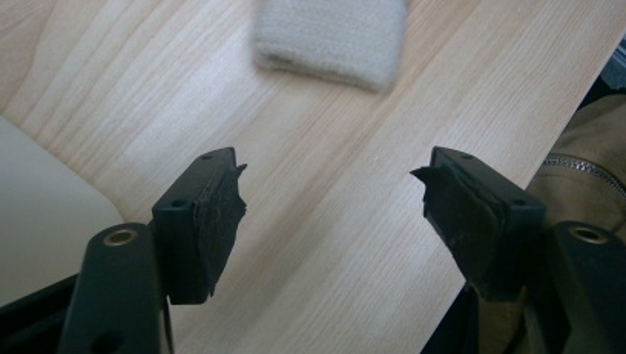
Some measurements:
(1) What's the depth of the point at (390, 97) in this frame (cm)?
Solution: 18.3 cm
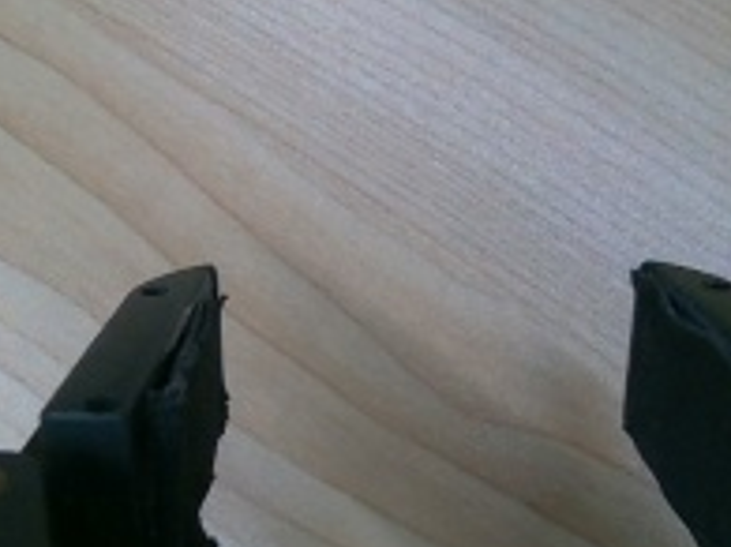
(2) What's the depth of the point at (436, 503) in this frame (cm)?
Solution: 12.2 cm
